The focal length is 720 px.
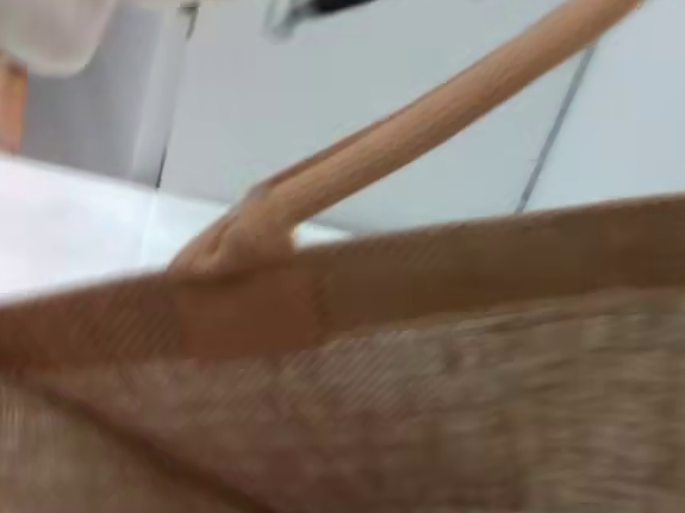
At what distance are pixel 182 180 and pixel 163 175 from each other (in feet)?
0.069

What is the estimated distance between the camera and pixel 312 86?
76.4 centimetres

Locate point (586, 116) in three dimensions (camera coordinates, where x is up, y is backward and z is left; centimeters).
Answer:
(14.5, -74.9, -25.1)

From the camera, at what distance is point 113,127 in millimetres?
796

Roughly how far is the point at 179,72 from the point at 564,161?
0.417 metres

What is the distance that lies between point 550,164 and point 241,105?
1.119 ft

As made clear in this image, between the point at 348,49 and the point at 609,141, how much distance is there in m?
0.276

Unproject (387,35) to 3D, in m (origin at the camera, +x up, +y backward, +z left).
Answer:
(0.227, -0.742, -0.046)

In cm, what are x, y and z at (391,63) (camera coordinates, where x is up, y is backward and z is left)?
(20.1, -75.4, -5.1)

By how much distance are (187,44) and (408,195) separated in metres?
0.285

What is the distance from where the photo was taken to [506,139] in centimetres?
78.9

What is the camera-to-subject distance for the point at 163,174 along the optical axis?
0.790 metres

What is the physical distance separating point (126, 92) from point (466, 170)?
379 millimetres

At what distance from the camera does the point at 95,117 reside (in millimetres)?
791

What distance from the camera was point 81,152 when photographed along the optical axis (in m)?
0.806

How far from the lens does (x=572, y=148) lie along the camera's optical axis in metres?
0.761

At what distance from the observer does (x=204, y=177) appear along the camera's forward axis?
79.2 centimetres

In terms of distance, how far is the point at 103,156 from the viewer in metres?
0.804
